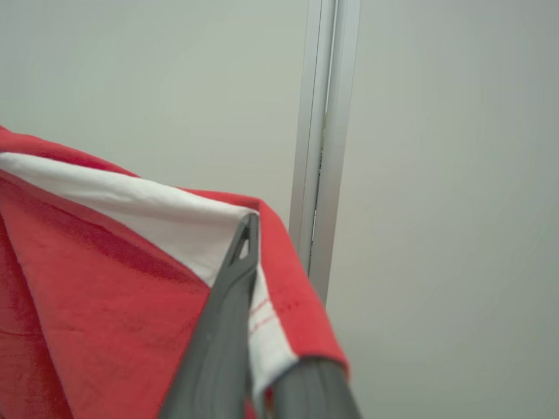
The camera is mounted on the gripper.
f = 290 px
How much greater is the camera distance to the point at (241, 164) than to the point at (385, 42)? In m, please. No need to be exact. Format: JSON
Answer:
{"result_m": 0.08}
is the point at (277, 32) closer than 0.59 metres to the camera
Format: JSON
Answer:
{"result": true}
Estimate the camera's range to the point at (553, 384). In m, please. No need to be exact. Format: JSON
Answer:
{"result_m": 0.36}
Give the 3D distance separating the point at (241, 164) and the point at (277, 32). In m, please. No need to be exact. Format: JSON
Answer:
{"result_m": 0.18}
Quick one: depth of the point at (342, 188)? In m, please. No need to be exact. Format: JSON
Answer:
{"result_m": 0.38}
